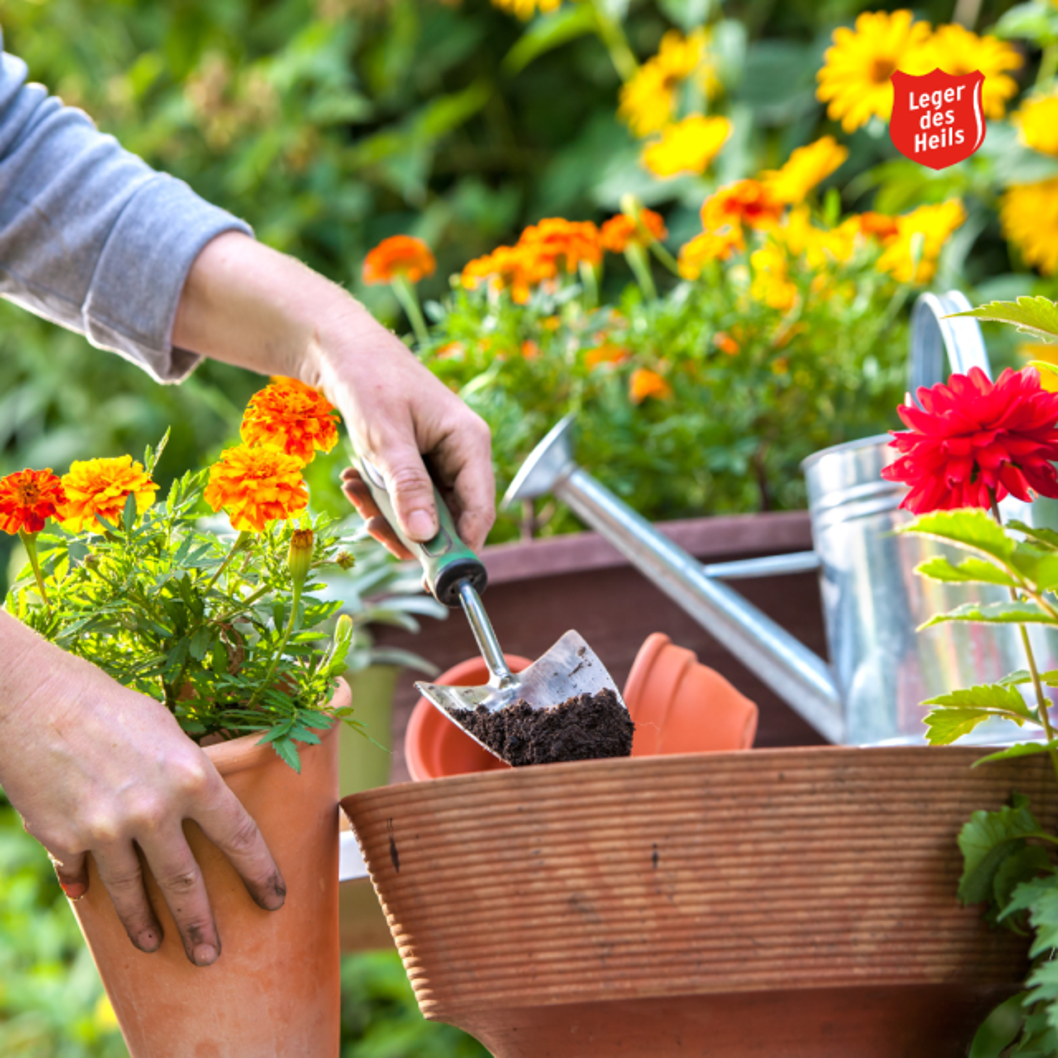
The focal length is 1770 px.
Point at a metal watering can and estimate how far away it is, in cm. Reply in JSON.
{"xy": [842, 564], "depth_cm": 133.4}
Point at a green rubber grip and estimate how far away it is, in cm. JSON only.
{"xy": [433, 551], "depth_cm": 116.1}
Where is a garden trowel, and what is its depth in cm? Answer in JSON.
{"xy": [467, 590], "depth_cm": 114.4}
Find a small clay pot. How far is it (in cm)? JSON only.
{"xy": [255, 939], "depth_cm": 100.3}
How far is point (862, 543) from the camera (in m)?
1.313
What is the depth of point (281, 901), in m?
1.000
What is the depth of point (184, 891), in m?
0.963
